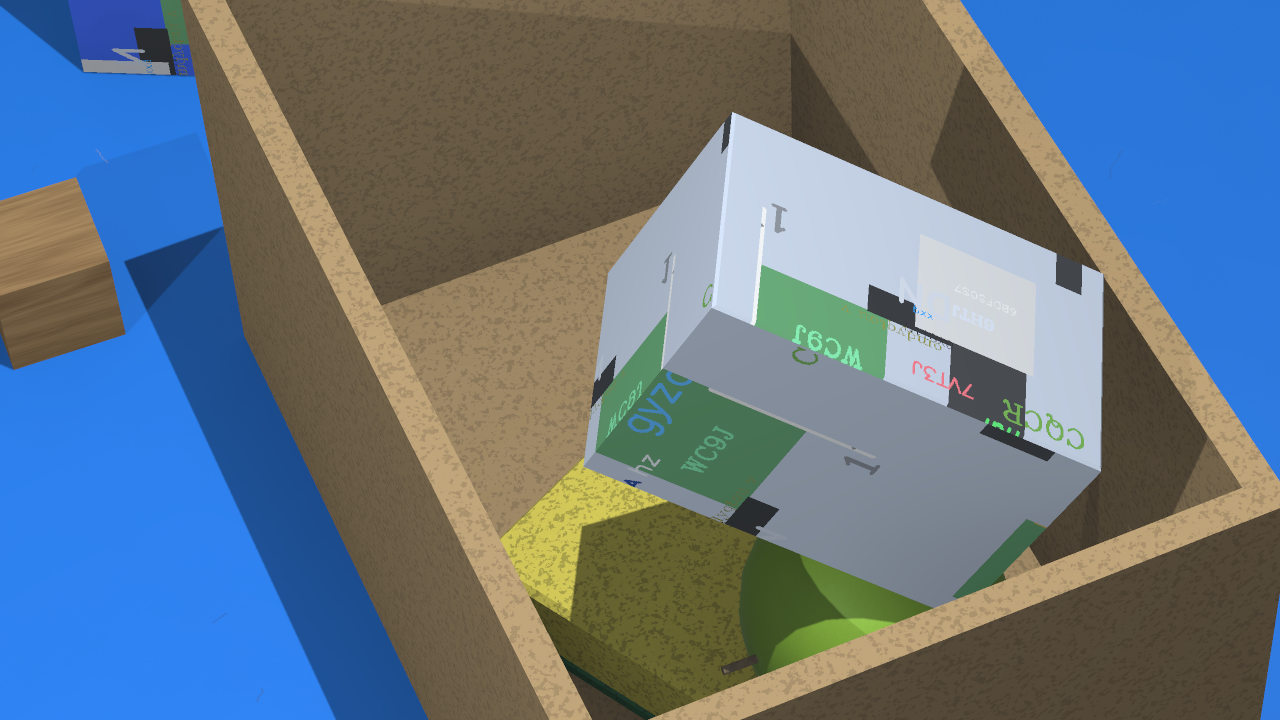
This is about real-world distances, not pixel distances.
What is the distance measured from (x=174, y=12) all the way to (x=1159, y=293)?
339 millimetres

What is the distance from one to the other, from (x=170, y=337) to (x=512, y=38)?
0.16 meters

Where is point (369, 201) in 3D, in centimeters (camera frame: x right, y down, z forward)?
(-8.5, -5.0, 126.5)

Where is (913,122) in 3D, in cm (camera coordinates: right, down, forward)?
(8.1, -7.1, 120.1)

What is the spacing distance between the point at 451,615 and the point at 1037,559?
22.0 centimetres

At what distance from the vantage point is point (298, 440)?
1.27 metres

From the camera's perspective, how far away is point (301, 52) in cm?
120.2

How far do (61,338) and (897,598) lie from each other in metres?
0.34

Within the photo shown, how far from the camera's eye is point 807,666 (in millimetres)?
1017

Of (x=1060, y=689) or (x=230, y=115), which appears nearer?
(x=1060, y=689)

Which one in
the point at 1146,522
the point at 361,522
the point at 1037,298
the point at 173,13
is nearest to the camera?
the point at 1037,298

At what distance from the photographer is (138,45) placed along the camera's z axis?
1.36m

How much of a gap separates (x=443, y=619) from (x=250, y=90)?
6.30 inches

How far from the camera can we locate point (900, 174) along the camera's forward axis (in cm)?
123.1

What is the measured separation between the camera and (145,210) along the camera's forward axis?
133.9cm

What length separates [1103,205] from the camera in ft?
4.34

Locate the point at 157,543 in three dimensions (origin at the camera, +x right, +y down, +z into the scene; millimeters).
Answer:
(-150, 57, 1257)

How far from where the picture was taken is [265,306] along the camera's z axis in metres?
1.24

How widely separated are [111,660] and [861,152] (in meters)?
0.28

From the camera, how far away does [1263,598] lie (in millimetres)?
1074

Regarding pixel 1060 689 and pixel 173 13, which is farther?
pixel 173 13

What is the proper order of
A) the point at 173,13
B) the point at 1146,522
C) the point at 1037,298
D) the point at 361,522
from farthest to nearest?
the point at 173,13
the point at 361,522
the point at 1146,522
the point at 1037,298
